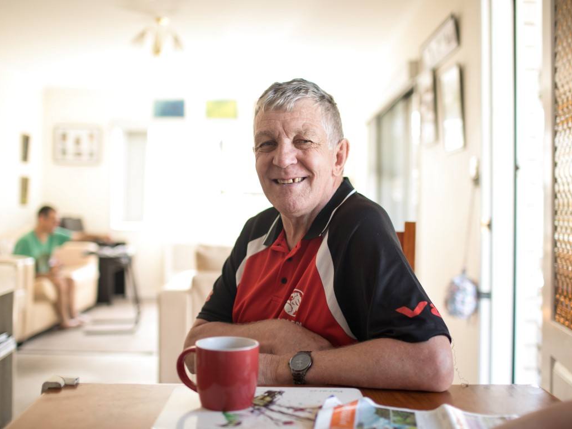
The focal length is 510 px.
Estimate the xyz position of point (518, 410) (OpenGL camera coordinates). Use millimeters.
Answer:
(326, -275, -713)

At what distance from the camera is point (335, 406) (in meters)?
0.68

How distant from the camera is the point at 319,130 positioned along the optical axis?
1.15 m

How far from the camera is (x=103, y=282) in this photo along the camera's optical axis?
20.0 ft

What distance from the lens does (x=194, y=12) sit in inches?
161

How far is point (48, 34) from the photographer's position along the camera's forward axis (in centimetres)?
464

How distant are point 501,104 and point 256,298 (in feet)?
6.08

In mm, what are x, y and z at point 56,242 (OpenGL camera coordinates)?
(-2240, -269, -4931)

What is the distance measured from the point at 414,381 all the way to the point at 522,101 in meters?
2.03

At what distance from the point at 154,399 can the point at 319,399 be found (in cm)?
25

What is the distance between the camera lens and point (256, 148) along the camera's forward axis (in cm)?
120

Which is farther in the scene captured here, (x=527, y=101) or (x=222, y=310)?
(x=527, y=101)

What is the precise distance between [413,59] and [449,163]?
4.22 ft

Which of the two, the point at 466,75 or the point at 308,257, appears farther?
the point at 466,75

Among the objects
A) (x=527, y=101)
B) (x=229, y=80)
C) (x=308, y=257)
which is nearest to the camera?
(x=308, y=257)

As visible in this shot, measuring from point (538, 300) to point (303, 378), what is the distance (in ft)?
6.70

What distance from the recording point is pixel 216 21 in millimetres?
4329

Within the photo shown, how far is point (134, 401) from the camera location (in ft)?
2.47

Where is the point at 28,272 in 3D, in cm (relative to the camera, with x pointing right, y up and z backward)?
(-205, -46, -403)

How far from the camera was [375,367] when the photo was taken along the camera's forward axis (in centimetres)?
83

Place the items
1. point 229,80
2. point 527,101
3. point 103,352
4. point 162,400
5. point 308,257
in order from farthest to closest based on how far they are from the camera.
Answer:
point 229,80 > point 103,352 > point 527,101 > point 308,257 > point 162,400

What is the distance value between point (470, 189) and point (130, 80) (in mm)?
4977

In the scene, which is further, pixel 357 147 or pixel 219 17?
pixel 357 147
